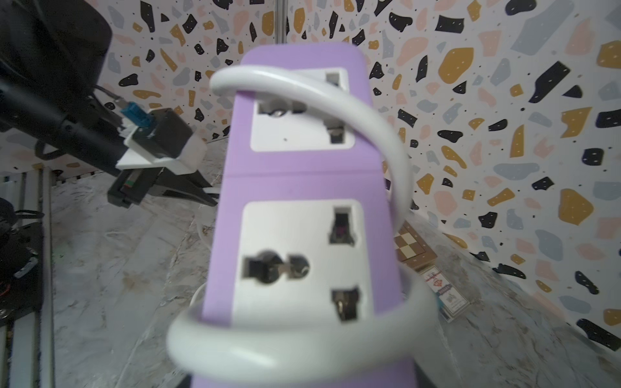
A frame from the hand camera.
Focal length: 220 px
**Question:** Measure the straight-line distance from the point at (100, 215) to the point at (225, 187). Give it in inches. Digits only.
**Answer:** 24.0

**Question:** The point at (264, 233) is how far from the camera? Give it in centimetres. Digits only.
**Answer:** 6.3

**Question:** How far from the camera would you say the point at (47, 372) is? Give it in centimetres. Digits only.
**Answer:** 30.0

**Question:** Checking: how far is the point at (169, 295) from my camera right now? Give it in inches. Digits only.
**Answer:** 15.2

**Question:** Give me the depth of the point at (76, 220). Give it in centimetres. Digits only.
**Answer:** 47.4

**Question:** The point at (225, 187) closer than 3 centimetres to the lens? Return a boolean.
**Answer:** false

